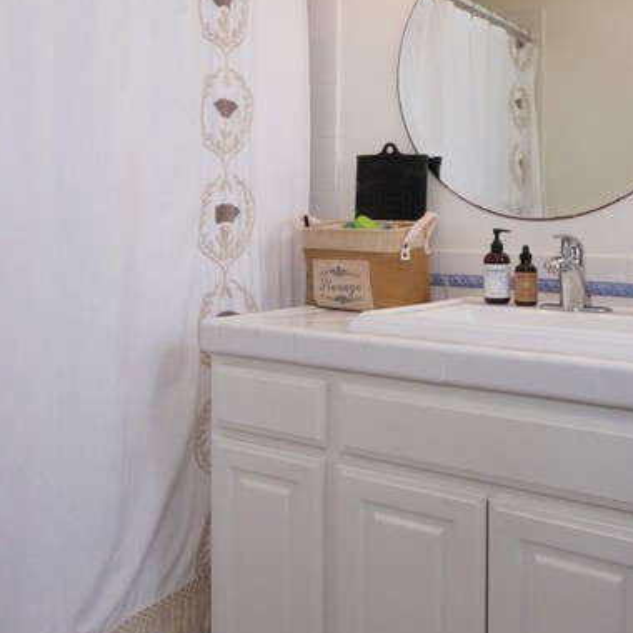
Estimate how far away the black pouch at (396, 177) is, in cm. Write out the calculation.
Edge pixels: (392, 143), (392, 221)
Actual span ~ 19.4 cm
Span in the image = 221 - 143 = 78 px
Focal length ~ 830 px
Depth = focal length * actual span / span in the image = 830 * 19.4 / 78 = 206.4 cm
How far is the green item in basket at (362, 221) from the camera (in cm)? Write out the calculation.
Edge pixels: (345, 222), (377, 222)
Actual span ~ 7.8 cm
Span in the image = 377 - 345 = 32 px
Depth = focal length * actual span / span in the image = 830 * 7.8 / 32 = 202.3 cm
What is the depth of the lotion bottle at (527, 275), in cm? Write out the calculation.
Edge pixels: (525, 244), (525, 306)
Actual span ~ 13.6 cm
Span in the image = 306 - 244 = 62 px
Depth = focal length * actual span / span in the image = 830 * 13.6 / 62 = 182.1 cm
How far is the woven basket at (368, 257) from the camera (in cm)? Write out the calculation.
Edge pixels: (303, 255), (430, 255)
Actual span ~ 29.7 cm
Span in the image = 430 - 303 = 127 px
Depth = focal length * actual span / span in the image = 830 * 29.7 / 127 = 194.1 cm
